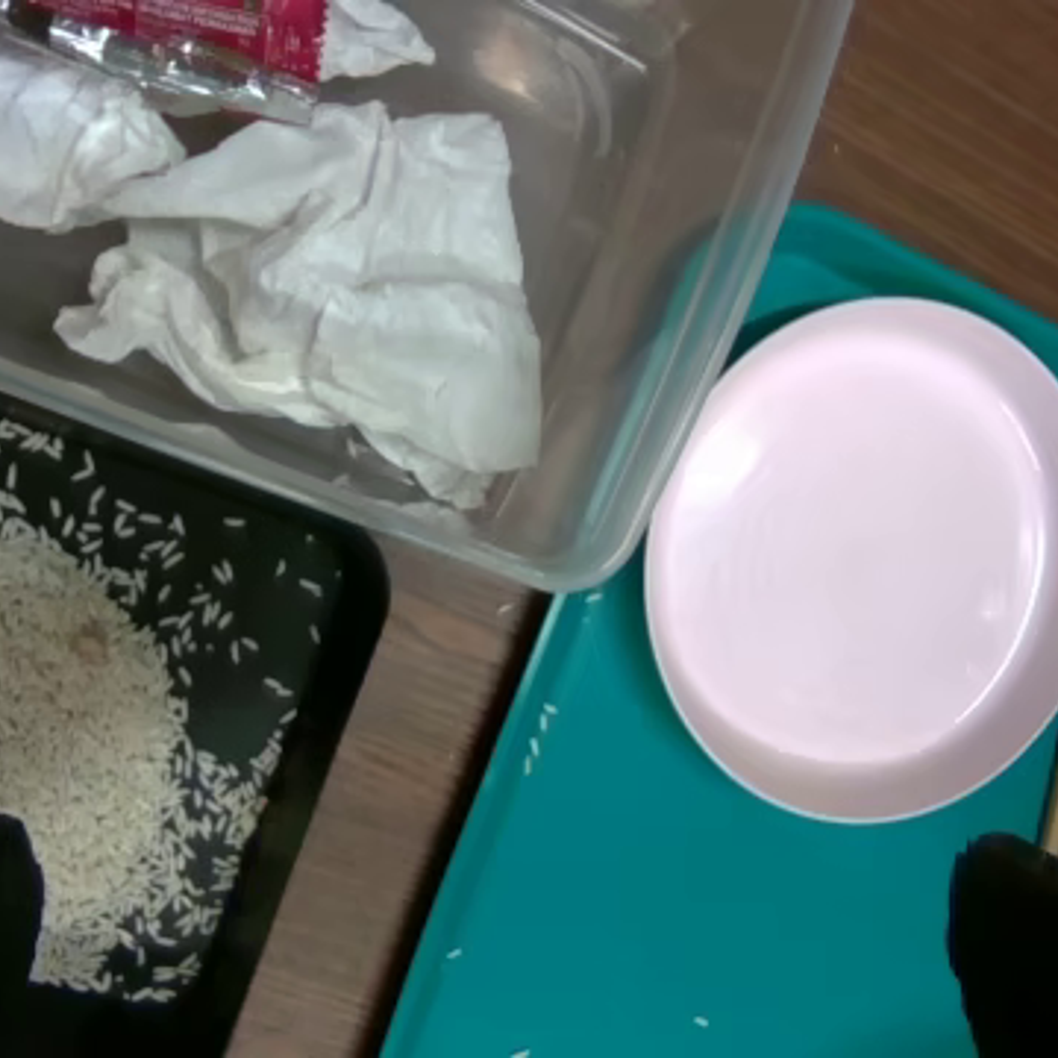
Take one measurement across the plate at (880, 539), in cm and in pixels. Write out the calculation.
Real span ≈ 18.5 cm
Edge pixels: (764, 794), (997, 328)
Apparent span = √((997 − 764)² + (794 − 328)²) = 521 px
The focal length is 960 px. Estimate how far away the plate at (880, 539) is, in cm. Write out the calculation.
Distance = focal length × real span / apparent span = 960 × 18.5 / 521 = 34.1 cm
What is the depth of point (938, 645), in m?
0.365
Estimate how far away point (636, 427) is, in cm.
23.8
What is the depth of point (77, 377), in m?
0.274
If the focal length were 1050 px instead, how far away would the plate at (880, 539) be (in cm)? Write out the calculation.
Distance = focal length × real span / apparent span = 1050 × 18.5 / 521 = 37.3 cm
